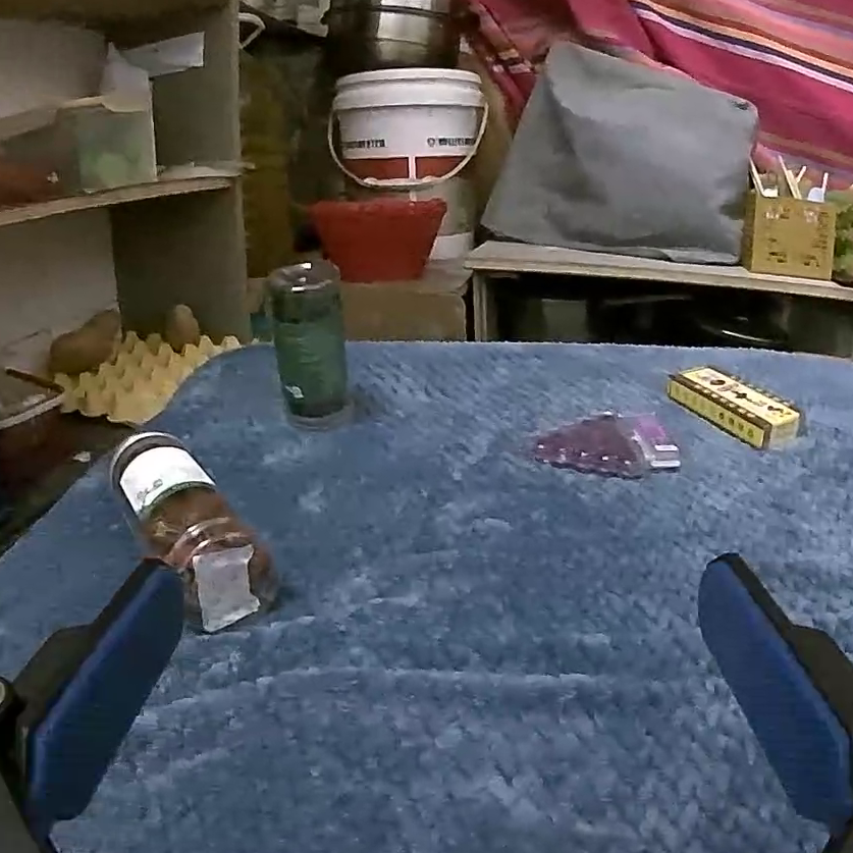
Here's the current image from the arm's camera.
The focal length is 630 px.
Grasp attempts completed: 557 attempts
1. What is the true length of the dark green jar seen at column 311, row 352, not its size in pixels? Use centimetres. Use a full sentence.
The object referred to as the dark green jar seen at column 311, row 352 is roughly 12.3 cm long.
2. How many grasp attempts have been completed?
A total of 557 grasp attempts have been completed.
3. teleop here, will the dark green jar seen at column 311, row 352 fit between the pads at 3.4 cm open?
no
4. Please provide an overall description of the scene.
Several household items, including containers, a purple package and a patterned box, rest on a surface covered with a plush cloth. Two gripper jaws extend into view from the lower corners. Behind the surface are shelves, a bucket, a grey covered object and a striped fabric.
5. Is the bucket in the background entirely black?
No, it is mainly white.
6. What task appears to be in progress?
Possibly picking up tabletop objects.
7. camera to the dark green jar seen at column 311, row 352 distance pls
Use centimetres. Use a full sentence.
Looking through the camera, the dark green jar seen at column 311, row 352 is about 46.6 cm away.
